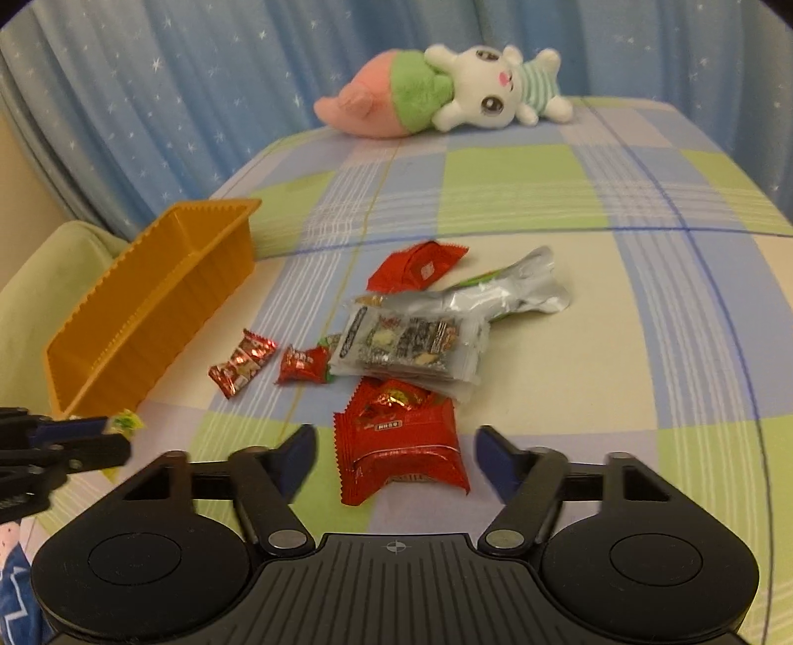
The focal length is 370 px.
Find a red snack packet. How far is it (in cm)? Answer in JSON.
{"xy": [409, 269], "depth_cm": 25.1}
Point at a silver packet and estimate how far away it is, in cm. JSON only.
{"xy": [524, 285], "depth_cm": 21.7}
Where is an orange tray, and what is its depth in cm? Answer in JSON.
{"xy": [158, 310], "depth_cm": 26.1}
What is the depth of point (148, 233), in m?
0.39
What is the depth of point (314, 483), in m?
0.20
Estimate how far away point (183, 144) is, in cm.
75.4
